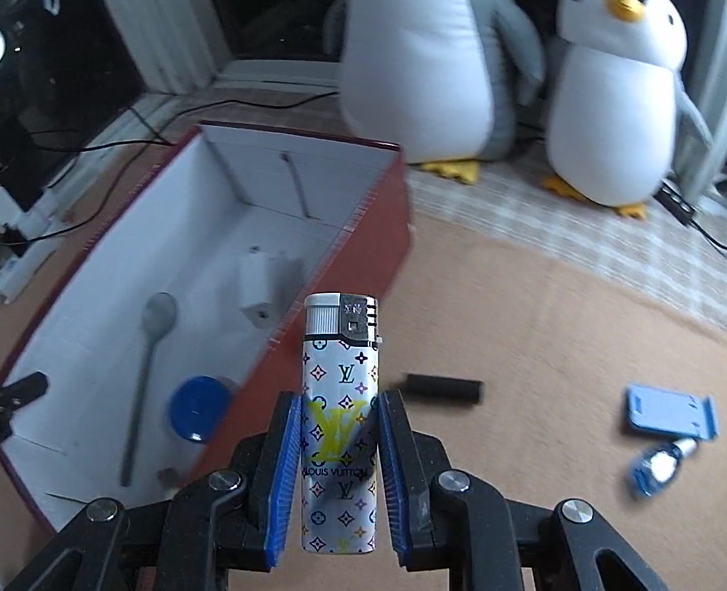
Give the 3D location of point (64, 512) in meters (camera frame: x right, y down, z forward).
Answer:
(-0.177, 0.131, 0.170)

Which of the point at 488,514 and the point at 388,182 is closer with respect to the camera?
the point at 488,514

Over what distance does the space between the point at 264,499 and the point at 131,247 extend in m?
0.287

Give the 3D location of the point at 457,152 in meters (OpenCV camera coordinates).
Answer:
(0.087, -0.131, 0.353)

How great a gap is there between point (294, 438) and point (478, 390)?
0.176 m

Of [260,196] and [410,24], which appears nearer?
[410,24]

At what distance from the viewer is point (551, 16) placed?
0.938 feet

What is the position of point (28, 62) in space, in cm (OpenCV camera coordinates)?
(-45.5, -32.7, 34.9)

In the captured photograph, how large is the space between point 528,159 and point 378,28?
19.7 centimetres

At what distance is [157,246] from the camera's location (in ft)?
1.033

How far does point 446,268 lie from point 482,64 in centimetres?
17.3

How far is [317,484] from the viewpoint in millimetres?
108

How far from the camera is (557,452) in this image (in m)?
0.228

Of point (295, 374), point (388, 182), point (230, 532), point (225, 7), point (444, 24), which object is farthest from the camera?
point (225, 7)

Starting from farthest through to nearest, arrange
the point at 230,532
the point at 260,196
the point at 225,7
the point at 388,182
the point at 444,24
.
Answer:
the point at 225,7 > the point at 260,196 > the point at 444,24 > the point at 388,182 > the point at 230,532

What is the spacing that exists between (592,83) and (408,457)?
1.010 ft

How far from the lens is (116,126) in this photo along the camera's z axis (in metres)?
0.517

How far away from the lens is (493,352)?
0.273m

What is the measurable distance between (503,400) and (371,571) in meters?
0.139

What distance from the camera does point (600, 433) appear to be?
230 millimetres

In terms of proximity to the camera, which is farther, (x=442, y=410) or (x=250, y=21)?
(x=250, y=21)

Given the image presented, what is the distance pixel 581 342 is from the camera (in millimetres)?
266

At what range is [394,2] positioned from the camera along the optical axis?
261 mm
